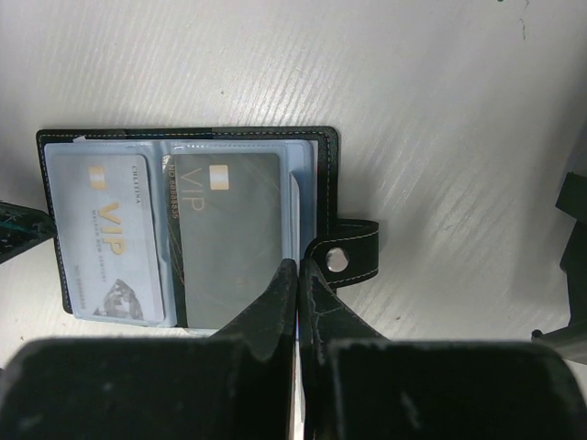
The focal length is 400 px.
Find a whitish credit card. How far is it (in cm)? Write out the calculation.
Position in the image: (100, 194)
Edge pixels: (95, 155), (115, 320)
Size in pixels = √((115 − 95)² + (320 − 155)²) = 166 px
Real size ≈ 8.7 cm
Depth = focal length × real size / size in pixels = 400 × 8.7 / 166 = 21.0 cm
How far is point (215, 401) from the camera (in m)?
0.03
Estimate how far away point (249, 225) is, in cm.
17.9
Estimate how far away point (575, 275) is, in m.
0.14
